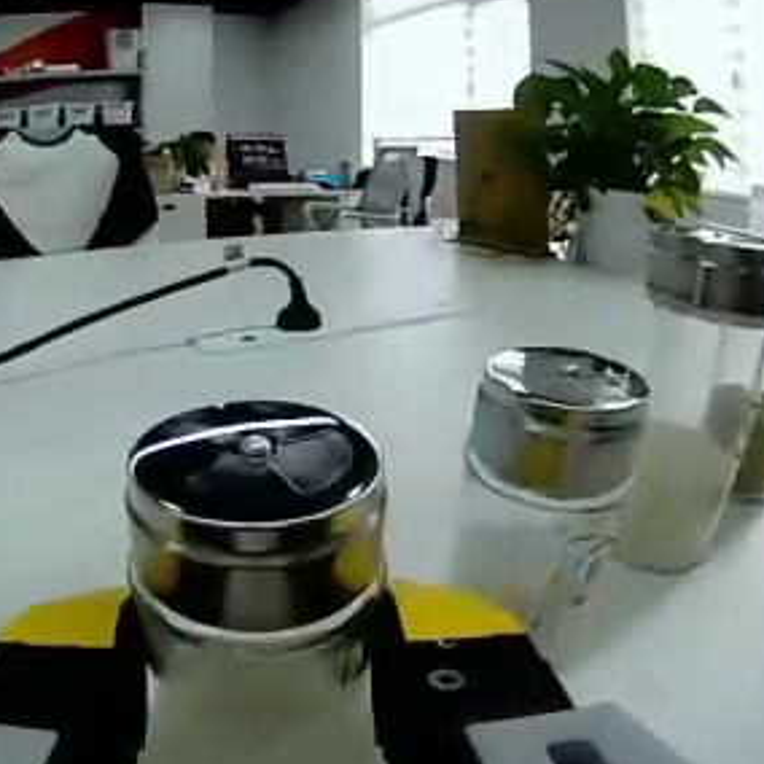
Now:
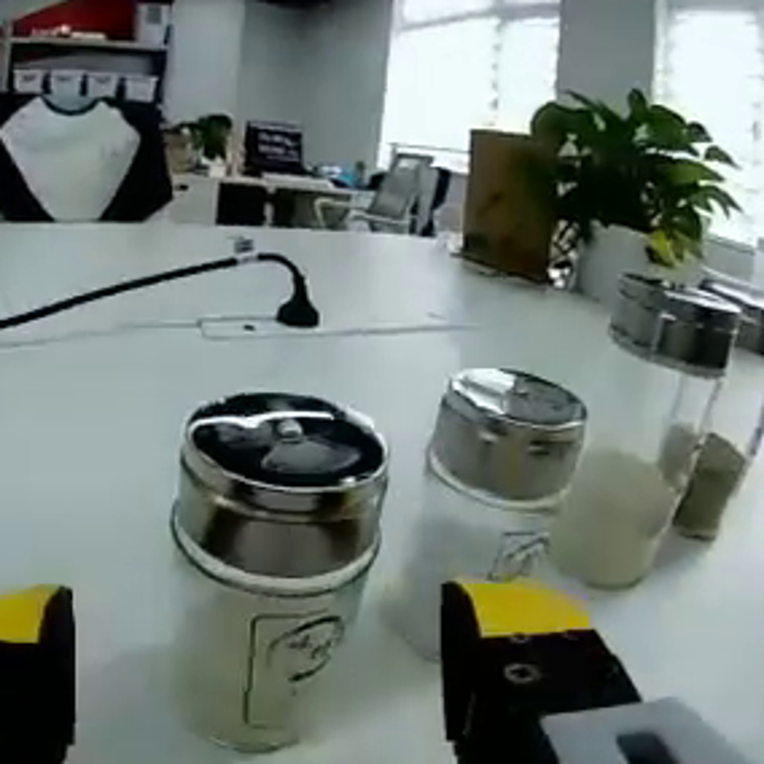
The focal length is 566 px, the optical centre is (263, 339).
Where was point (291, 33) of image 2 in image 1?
[262, 42]
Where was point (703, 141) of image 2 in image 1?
[690, 94]
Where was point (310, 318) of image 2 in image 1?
[311, 321]
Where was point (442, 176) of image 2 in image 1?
[429, 164]
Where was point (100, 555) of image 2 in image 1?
hidden
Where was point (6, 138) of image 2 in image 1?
out of view
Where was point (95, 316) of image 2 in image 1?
[89, 343]
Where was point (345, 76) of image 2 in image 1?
[321, 79]
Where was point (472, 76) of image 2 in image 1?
[446, 64]
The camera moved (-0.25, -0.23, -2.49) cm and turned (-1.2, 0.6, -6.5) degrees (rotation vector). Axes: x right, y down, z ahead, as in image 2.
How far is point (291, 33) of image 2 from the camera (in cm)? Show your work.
Match in image 1: (262, 42)
Lens distortion: too large to triangulate
Depth by eye ≈ 512.6 cm
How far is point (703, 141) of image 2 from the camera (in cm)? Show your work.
Match in image 1: (690, 94)
Lens distortion: too large to triangulate
Depth by eye ≈ 66.3 cm
